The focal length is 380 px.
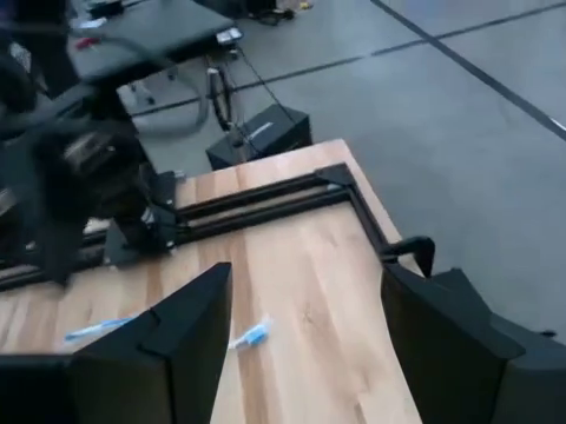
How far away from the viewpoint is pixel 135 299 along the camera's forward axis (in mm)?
585

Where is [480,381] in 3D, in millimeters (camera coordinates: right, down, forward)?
(33, 28, 64)

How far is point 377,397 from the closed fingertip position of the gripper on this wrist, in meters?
0.390

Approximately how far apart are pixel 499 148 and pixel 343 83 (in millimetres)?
1194

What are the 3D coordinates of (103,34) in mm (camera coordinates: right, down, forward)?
(-527, -520, 1096)

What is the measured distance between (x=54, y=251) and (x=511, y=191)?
1.984 metres

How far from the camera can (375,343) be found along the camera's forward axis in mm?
479

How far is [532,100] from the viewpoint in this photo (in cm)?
227.3

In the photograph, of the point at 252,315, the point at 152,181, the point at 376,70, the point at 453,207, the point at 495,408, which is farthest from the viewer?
the point at 376,70

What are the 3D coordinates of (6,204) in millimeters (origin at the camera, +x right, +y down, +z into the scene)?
(-152, -4, 203)

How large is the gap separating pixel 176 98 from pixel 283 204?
2.565m

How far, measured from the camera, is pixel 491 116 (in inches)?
87.53

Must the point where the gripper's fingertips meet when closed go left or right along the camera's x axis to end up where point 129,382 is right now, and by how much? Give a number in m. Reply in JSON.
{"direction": "left", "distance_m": 0.027}

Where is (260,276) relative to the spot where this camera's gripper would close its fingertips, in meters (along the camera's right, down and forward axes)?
(-0.043, 0.079, 0.470)

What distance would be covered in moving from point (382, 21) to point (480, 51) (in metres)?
0.993

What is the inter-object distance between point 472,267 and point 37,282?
1472mm

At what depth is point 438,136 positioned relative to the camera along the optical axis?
216.4cm

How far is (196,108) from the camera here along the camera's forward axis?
276.0 cm

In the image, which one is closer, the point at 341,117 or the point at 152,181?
the point at 152,181

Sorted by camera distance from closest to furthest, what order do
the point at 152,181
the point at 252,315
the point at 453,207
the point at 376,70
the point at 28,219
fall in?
1. the point at 28,219
2. the point at 252,315
3. the point at 152,181
4. the point at 453,207
5. the point at 376,70

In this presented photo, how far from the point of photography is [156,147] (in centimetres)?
244.8

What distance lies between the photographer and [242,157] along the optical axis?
1774 mm

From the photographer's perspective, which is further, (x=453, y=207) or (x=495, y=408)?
(x=453, y=207)

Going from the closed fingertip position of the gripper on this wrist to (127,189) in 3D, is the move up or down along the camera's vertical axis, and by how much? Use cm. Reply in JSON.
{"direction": "up", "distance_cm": 5.4}

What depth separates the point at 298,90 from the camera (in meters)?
2.814

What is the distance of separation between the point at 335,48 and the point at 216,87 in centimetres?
204.0

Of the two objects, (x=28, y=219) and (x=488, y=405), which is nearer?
(x=488, y=405)
